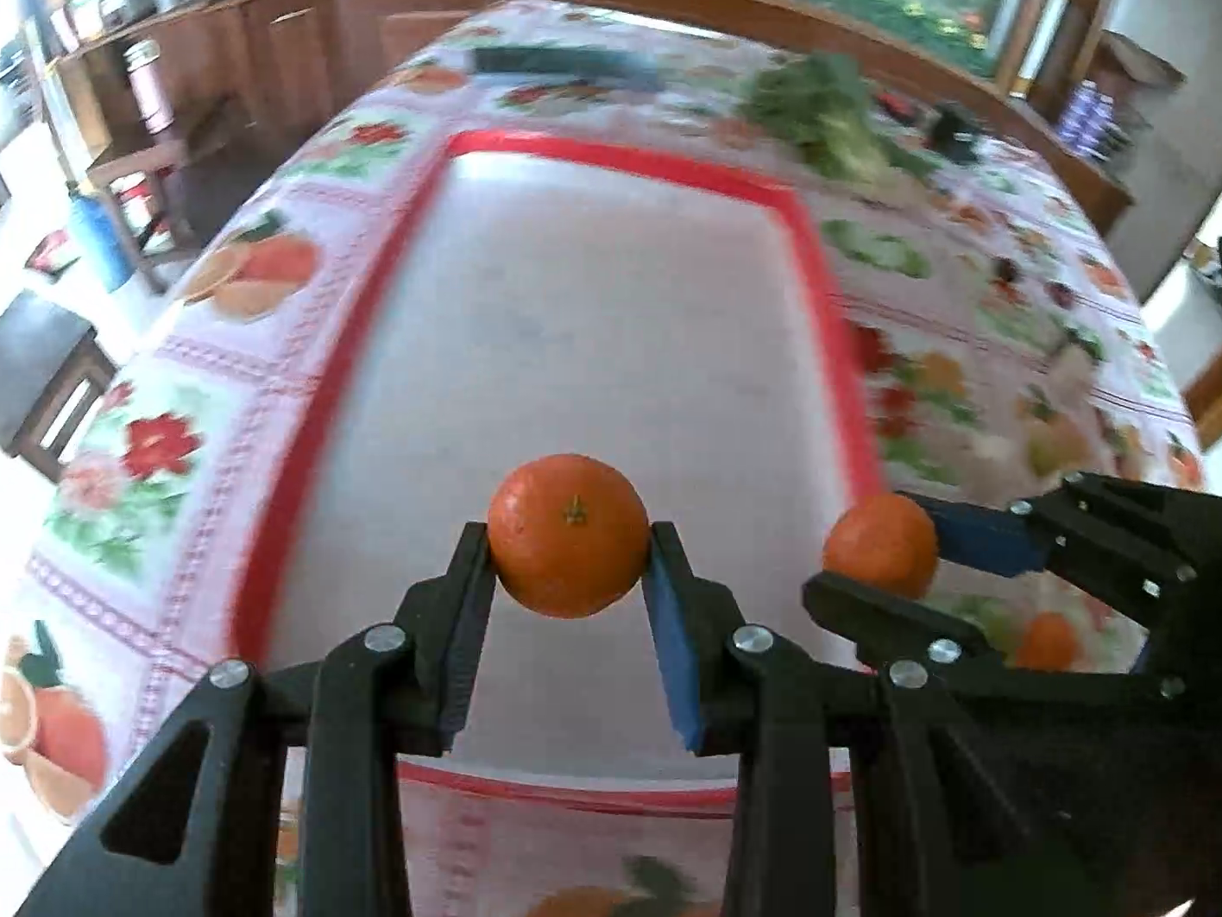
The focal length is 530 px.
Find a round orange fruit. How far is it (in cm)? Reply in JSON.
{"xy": [566, 520], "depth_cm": 10.4}
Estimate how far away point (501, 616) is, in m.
0.161
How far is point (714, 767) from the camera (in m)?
0.136
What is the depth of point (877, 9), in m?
0.881
